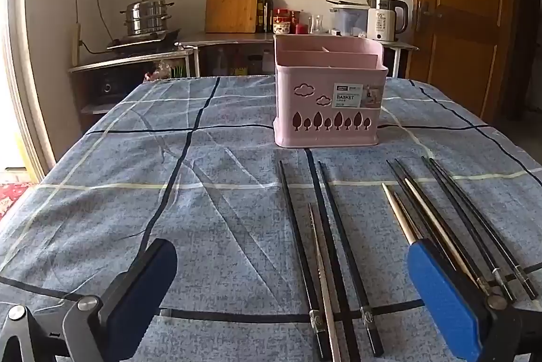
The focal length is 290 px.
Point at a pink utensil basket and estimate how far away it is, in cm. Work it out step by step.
Location: (329, 80)
Endpoints: (276, 90), (383, 92)
Size in the image = sqrt((383 - 276)**2 + (92 - 90)**2) = 107 px
True size ~ 14.2 cm
Depth = focal length * true size / size in the image = 290 * 14.2 / 107 = 38.5 cm
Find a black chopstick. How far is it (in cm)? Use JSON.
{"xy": [366, 310], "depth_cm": 18.0}
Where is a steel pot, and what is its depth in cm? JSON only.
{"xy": [148, 13], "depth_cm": 124.6}
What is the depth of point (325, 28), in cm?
165.9
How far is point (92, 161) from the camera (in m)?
0.34
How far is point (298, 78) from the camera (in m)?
0.35
